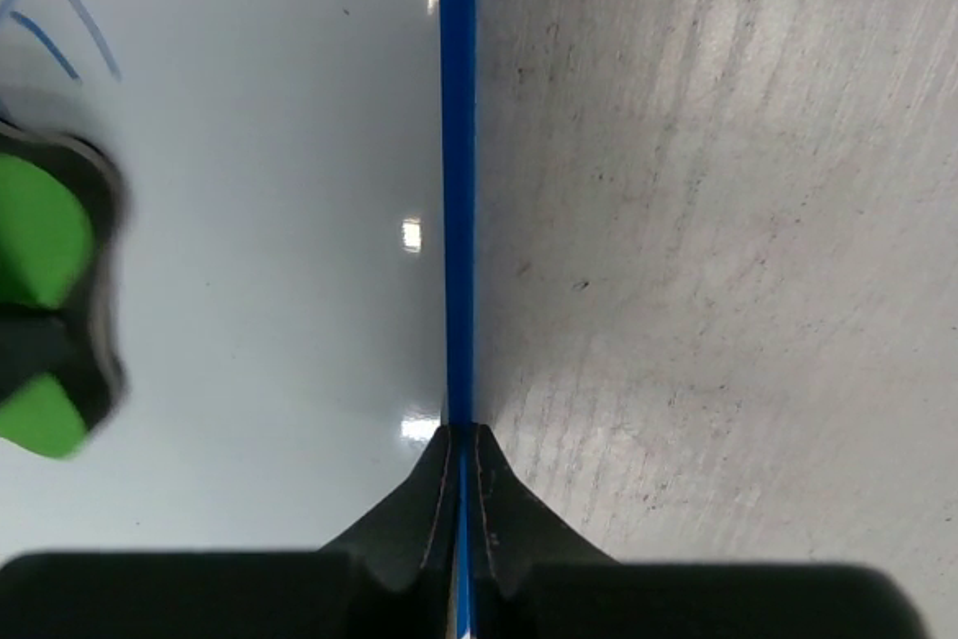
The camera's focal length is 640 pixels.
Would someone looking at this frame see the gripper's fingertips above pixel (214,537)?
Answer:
Yes.
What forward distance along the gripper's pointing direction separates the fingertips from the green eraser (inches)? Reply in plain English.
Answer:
In the pointing direction, the distance still to close between the jaws and the green eraser is 0.5 inches.
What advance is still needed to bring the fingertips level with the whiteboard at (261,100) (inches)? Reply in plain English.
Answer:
Depth-wise, along the approach, the whiteboard lies in front of the fingers by 1.2 inches.
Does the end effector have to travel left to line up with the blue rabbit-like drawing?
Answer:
Yes
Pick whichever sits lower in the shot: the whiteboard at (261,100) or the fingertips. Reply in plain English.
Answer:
In the shot, the fingertips appear lower than the whiteboard at (261,100).
